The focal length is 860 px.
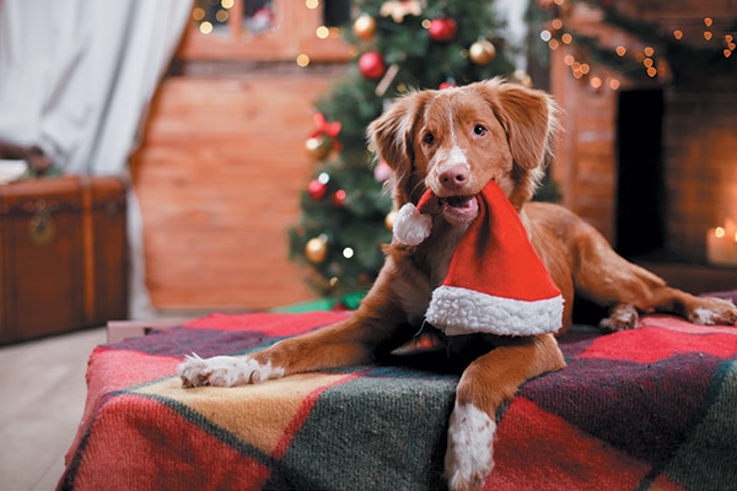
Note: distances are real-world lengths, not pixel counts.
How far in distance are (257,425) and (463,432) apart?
362 millimetres

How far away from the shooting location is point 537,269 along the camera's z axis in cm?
166

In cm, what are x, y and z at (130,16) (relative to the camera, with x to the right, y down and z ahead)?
(-123, -118, 443)

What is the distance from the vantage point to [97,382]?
1785mm

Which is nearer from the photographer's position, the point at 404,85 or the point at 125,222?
the point at 404,85

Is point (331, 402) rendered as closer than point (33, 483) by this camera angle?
Yes

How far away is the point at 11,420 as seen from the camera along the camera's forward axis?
274 centimetres

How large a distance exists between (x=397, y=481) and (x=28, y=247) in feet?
9.63

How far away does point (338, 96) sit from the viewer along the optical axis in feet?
12.5

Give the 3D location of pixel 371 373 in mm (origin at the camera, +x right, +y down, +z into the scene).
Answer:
(6, 258, 1726)

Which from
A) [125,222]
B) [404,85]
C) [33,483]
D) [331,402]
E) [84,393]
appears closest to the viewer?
[331,402]

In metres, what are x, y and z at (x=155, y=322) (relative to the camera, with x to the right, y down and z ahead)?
(-0.61, 0.22, 2.48)

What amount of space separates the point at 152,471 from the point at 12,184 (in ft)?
9.14

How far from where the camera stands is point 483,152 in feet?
5.70

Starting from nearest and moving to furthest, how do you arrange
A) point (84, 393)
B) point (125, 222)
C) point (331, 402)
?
point (331, 402), point (84, 393), point (125, 222)

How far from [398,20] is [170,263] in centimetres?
187

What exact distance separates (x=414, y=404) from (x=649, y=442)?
442mm

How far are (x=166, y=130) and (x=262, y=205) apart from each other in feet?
2.12

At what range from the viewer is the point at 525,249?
1.67m

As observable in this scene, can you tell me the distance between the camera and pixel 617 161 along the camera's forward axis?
3.96 m

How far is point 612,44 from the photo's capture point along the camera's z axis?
3.81 metres

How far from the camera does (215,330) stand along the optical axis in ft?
7.20

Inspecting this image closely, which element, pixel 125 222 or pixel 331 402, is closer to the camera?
pixel 331 402
